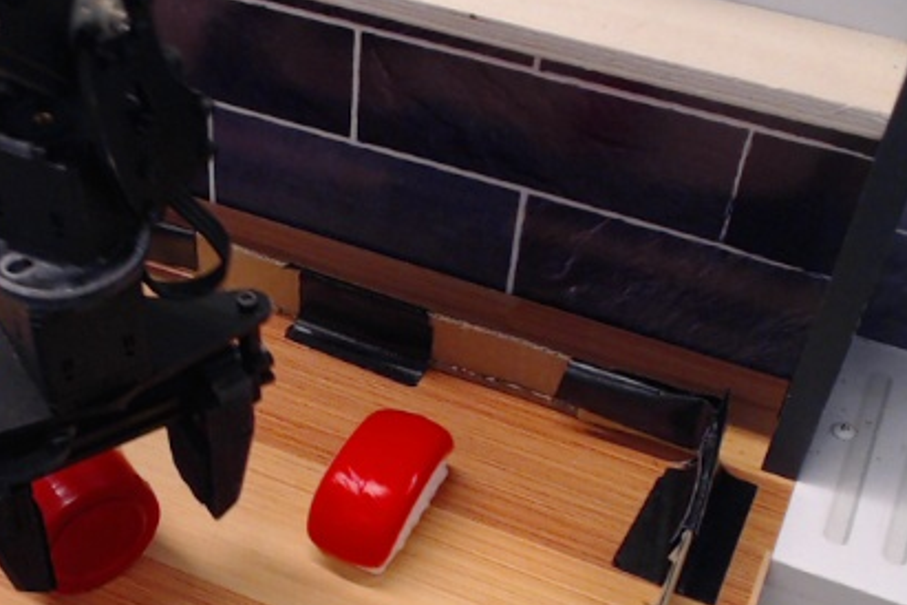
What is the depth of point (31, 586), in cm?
37.1
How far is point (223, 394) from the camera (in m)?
0.36
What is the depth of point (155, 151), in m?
0.29
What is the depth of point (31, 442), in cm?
35.2
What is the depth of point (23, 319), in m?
0.32
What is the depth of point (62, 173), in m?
0.28
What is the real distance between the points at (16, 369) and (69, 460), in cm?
2.9
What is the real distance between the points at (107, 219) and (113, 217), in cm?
0.3
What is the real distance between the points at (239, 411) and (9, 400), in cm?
6.4
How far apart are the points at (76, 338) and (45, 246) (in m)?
0.03
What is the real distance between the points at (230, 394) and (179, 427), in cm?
3.5
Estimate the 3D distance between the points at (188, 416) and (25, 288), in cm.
8.9
